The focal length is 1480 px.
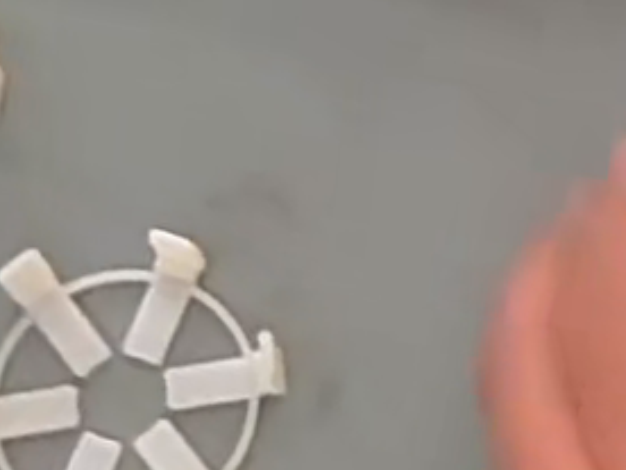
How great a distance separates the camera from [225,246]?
0.966 feet

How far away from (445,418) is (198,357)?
0.049 metres

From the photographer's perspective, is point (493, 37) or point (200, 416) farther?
point (493, 37)

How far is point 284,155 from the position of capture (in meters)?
0.306

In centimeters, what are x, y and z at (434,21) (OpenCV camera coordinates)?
(2.6, -4.6, 31.4)

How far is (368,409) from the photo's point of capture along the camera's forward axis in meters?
0.282

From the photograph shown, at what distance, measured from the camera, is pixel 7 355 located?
0.941 feet

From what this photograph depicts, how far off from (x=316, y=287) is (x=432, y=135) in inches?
1.66

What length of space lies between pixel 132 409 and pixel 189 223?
40 mm

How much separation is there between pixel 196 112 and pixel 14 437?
0.076 meters

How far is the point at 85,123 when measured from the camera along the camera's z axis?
1.014 ft

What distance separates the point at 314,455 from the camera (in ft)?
0.914

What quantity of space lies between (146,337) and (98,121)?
5.0 cm

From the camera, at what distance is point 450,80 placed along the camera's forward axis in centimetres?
31.1

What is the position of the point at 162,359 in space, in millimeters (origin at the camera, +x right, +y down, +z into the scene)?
(-29, 24, 285)

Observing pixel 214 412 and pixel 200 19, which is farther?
pixel 200 19

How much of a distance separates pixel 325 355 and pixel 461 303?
30mm

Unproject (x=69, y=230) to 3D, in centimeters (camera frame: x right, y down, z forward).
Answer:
(-4.8, -0.1, 29.8)

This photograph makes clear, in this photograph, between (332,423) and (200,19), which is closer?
(332,423)

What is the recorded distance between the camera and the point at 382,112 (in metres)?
0.311

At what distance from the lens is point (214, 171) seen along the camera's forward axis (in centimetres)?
30.4
